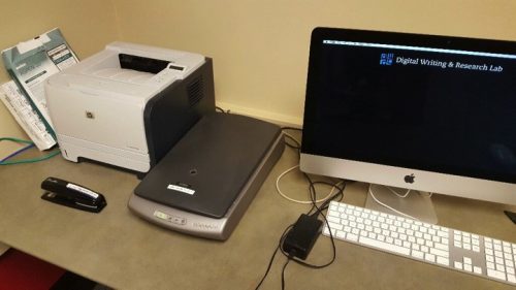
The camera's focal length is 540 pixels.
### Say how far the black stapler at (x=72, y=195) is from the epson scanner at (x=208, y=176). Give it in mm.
332 mm

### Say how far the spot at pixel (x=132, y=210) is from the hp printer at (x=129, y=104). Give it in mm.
249 mm

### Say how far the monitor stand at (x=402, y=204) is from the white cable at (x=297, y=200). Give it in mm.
257 mm

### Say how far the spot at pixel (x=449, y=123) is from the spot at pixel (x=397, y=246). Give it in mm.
294 mm

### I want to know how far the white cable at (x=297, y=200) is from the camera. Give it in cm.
133.0 cm

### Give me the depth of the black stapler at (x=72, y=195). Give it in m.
1.292 m

